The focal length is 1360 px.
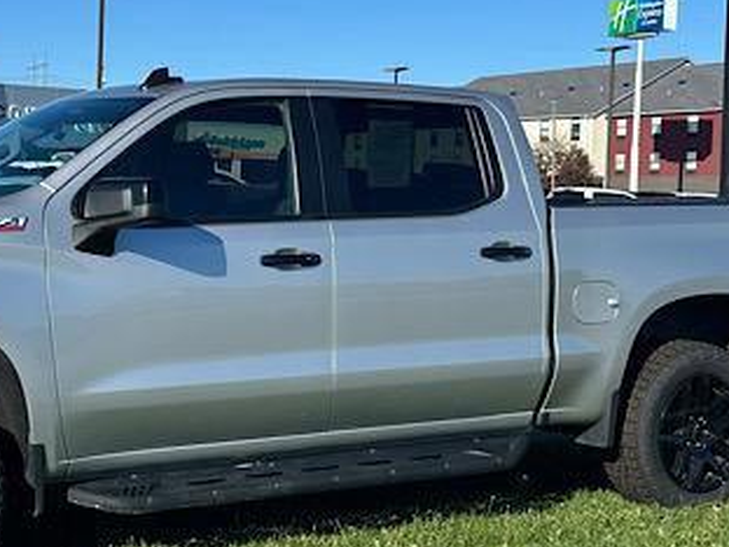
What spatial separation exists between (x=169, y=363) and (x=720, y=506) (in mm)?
2963

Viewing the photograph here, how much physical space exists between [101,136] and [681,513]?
10.5ft

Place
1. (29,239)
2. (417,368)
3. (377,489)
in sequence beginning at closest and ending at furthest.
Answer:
(29,239) < (417,368) < (377,489)

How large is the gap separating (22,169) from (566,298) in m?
2.44

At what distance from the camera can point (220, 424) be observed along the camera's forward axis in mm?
5170

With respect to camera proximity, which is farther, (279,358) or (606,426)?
(606,426)

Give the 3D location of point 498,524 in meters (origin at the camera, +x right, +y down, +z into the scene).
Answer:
(0.58, 1.10, 6.08)

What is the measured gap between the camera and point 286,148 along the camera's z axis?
5.48m

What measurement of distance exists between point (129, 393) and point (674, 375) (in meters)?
2.77

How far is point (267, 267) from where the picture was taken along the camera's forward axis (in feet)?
17.1

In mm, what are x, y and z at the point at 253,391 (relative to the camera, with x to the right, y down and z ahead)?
(-425, 452, 5188)

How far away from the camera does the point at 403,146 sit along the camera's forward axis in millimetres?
5834

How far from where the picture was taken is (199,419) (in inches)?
201

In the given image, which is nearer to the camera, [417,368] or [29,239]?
[29,239]

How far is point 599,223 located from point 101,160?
2.39 meters

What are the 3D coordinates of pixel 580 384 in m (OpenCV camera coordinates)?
(0.95, 0.49, 6.16)

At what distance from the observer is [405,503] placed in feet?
21.2

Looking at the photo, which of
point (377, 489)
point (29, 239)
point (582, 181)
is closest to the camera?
point (29, 239)

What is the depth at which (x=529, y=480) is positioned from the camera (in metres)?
7.16

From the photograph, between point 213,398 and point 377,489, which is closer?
point 213,398

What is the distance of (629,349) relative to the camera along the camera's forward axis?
6.36 m

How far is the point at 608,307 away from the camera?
6.21 m

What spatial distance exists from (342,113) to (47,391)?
1744 mm
